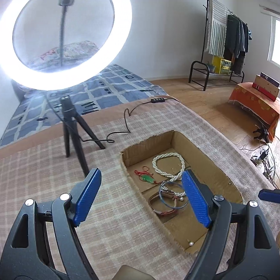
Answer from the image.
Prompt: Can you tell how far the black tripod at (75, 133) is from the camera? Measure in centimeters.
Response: Approximately 25.9 centimetres.

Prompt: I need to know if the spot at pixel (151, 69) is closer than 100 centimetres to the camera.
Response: Nope.

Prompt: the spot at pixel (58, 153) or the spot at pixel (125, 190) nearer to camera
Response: The spot at pixel (125, 190).

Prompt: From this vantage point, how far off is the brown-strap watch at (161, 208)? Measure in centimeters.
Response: Approximately 25.3 centimetres.

